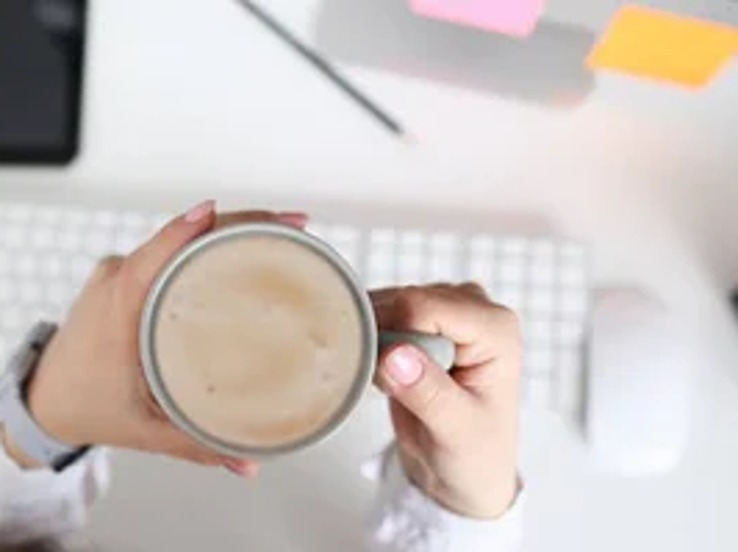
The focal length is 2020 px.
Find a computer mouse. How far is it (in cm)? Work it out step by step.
Location: (636, 384)
Endpoints: (631, 289), (642, 472)
Apparent size = sqrt((642 - 631)^2 + (472 - 289)^2) = 183 px
Real size: about 7.8 cm
Depth = focal length * real size / apparent size = 2020 * 7.8 / 183 = 86.1 cm
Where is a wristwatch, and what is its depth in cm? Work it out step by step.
Location: (20, 409)
Endpoints: (31, 328), (45, 464)
Apparent size = sqrt((45 - 31)^2 + (464 - 328)^2) = 137 px
Real size: about 5.5 cm
Depth = focal length * real size / apparent size = 2020 * 5.5 / 137 = 81.1 cm
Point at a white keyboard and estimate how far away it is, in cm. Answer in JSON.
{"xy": [73, 237], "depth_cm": 88.3}
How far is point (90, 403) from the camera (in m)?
0.777
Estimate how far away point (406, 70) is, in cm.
92.1
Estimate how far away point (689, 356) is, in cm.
87.6
